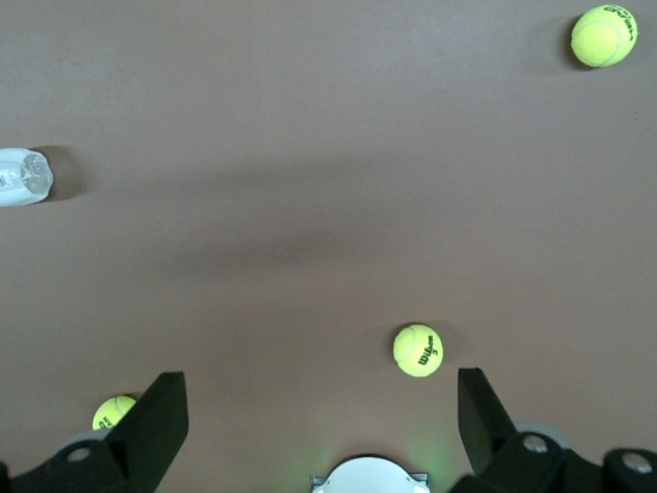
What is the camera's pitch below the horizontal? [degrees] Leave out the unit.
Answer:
70
